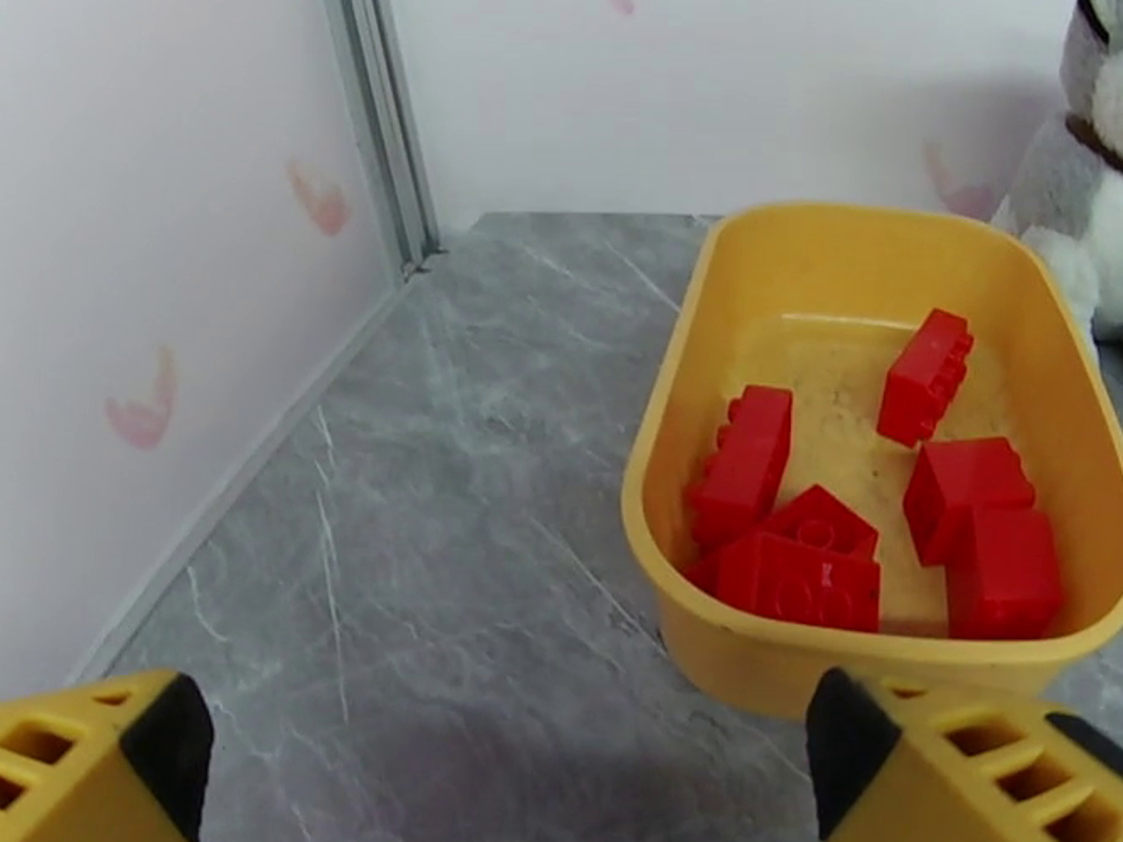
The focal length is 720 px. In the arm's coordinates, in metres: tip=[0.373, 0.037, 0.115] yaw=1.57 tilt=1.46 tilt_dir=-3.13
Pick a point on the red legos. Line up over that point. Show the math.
Red legos: pixel (803, 562)
Where the gripper would land: below the picture
Error right in the picture ~ 0.072 m
Error up in the picture ~ 0.072 m
Picture right, in the arm's axes = (cos(yaw), sin(yaw)) = (cos(1.57), sin(1.57)) = (0.001, 1.000)
Picture up, in the arm's axes = (-sin(yaw), cos(yaw)) = (-1.000, 0.001)
Move = error right * picture right + error up * picture up = 0.072 * (0.001, 1.000) + 0.072 * (-1.000, 0.001) = (-0.072, 0.072) m
Goal = tip + move = (0.373, 0.037) + (-0.072, 0.072) = (0.301, 0.109) m
Length of the move = sqrt((-0.072)**2 + 0.072**2) = 0.102 m
Already lined up (within 0.02 m)? 0.102 >= 0.02, so no
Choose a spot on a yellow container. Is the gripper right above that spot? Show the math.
Yellow container: pixel (736, 630)
Where the gripper would land: below the picture
Error right in the picture ~ 0.042 m
Error up in the picture ~ 0.040 m
Picture right, in the arm's axes = (cos(yaw), sin(yaw)) = (cos(1.57), sin(1.57)) = (0.001, 1.000)
Picture up, in the arm's axes = (-sin(yaw), cos(yaw)) = (-1.000, 0.001)
Move = error right * picture right + error up * picture up = 0.042 * (0.001, 1.000) + 0.040 * (-1.000, 0.001) = (-0.040, 0.042) m
Goal = tip + move = (0.373, 0.037) + (-0.040, 0.042) = (0.333, 0.079) m
Length of the move = sqrt((-0.040)**2 + 0.042**2) = 0.058 m
Lined up (within 0.02 m)? 0.058 >= 0.02, so no
